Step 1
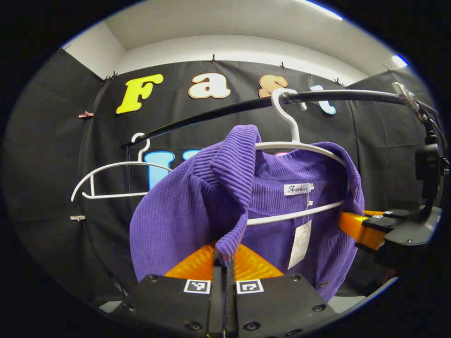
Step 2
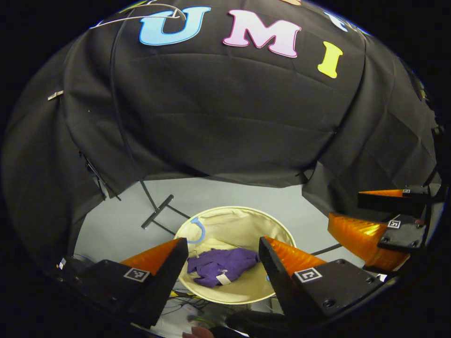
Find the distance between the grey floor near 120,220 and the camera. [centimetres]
That's 77.6cm.
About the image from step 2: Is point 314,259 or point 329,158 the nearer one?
Point 314,259, I think.
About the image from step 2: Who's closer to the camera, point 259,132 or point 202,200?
Point 259,132 is closer.
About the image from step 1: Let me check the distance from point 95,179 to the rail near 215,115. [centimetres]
approx 85.1cm
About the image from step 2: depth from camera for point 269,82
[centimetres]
The depth is 53.0cm.
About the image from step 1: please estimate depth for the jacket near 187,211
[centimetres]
Depth: 13.2cm.
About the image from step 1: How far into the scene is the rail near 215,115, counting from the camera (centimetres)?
About 23.9cm from the camera.
